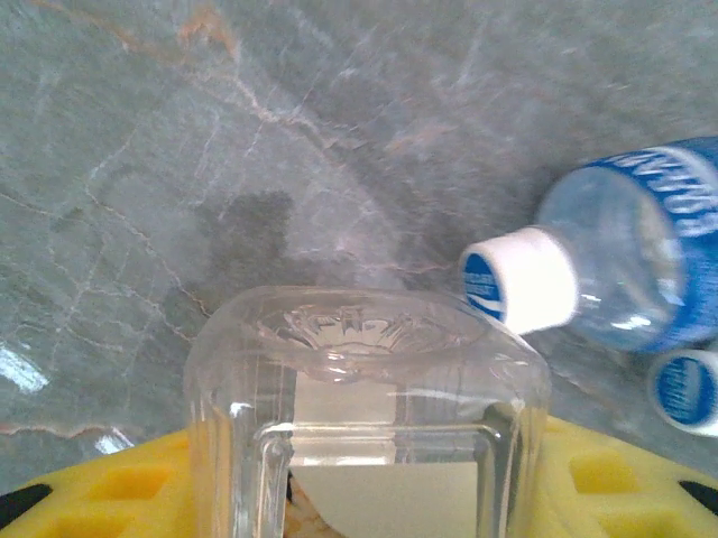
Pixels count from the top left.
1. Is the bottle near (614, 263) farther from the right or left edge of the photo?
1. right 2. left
2.
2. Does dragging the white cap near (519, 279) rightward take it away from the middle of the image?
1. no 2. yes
2.
